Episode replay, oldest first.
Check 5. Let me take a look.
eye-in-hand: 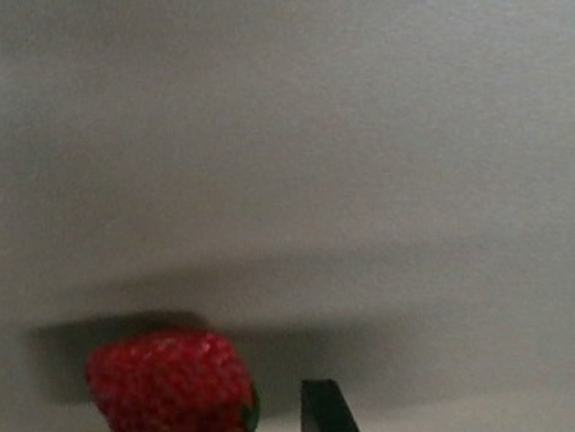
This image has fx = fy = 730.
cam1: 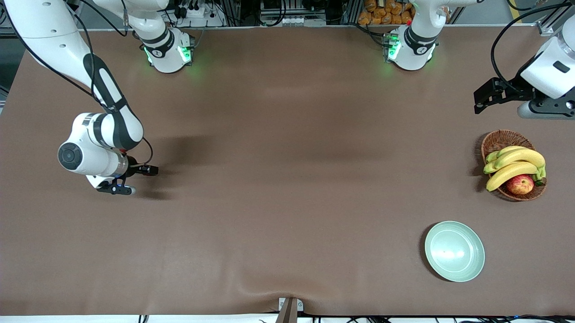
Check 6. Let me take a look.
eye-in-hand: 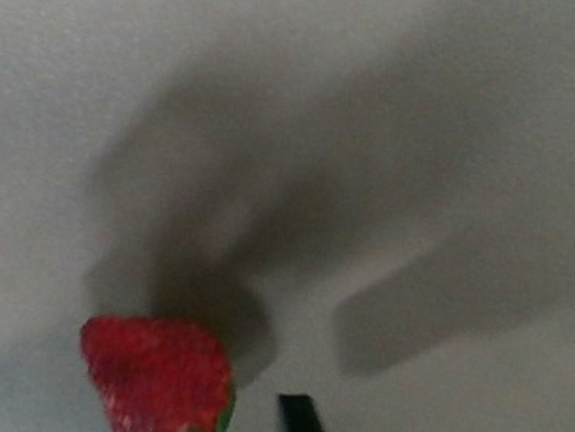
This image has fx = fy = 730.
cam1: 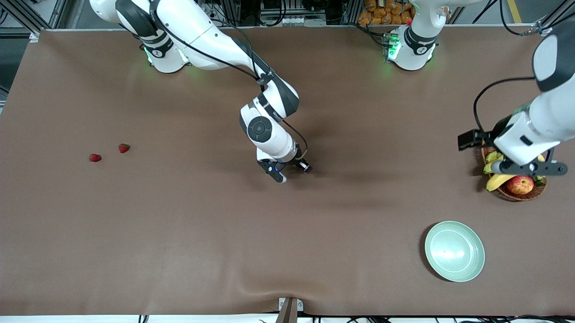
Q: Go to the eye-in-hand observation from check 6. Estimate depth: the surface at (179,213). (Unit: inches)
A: Approximately 6.2 inches.
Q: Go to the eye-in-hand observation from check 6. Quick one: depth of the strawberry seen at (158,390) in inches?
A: Approximately 5.9 inches.
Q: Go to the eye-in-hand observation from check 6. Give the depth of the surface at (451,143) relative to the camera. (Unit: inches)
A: Approximately 5.9 inches.
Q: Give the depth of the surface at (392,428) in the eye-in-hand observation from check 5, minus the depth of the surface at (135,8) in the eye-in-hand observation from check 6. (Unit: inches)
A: 1.3 inches.
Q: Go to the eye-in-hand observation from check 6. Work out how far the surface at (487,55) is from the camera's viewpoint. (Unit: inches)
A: Approximately 5.5 inches.
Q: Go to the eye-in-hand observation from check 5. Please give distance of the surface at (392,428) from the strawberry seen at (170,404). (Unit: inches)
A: Approximately 2.1 inches.
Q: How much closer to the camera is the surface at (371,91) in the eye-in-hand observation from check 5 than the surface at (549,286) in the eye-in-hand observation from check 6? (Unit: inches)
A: 0.9 inches.
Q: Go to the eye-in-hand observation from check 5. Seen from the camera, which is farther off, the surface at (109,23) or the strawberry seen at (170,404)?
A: The strawberry seen at (170,404).
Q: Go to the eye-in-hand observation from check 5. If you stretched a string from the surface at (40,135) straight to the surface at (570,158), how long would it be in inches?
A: Approximately 4.0 inches.
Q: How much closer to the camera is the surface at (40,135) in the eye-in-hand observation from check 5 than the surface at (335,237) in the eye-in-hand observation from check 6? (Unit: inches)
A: 0.9 inches.
